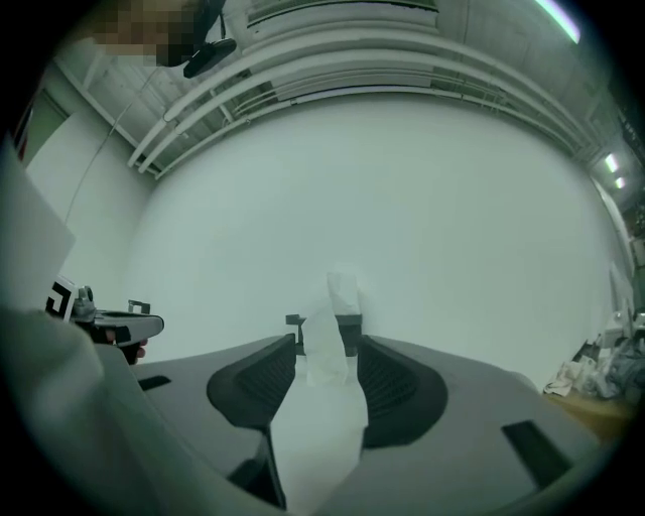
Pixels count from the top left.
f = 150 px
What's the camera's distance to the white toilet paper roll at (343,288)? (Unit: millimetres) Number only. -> 406
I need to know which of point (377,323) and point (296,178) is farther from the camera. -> point (296,178)
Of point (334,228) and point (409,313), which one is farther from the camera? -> point (334,228)
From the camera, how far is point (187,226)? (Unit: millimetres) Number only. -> 694
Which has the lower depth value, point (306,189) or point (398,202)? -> point (398,202)
